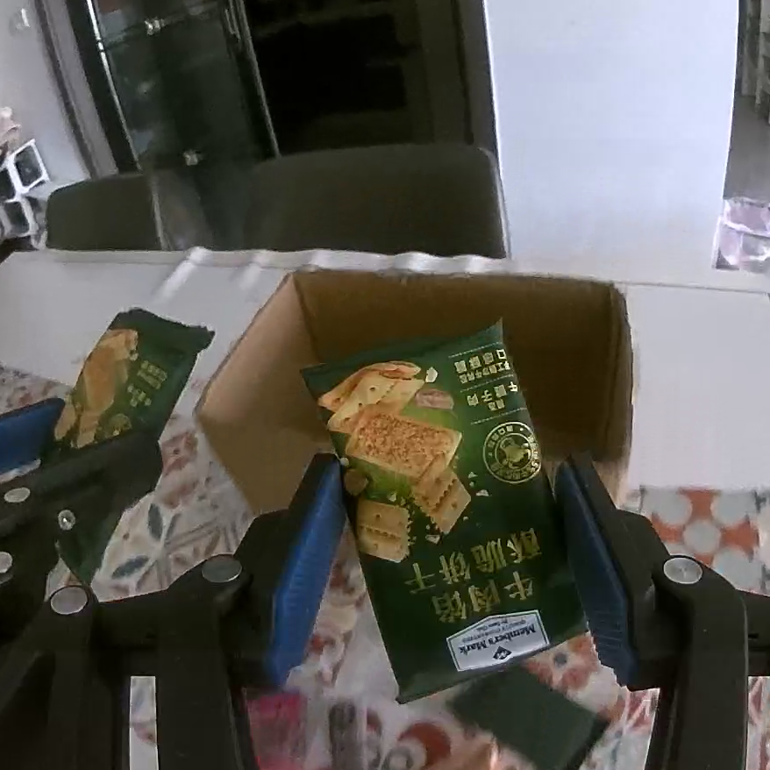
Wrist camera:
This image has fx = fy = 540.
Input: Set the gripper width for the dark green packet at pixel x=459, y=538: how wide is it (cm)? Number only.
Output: 4.1
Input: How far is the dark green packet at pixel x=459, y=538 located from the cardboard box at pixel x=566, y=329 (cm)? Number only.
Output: 26.4
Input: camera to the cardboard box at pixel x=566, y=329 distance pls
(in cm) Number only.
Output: 35.3
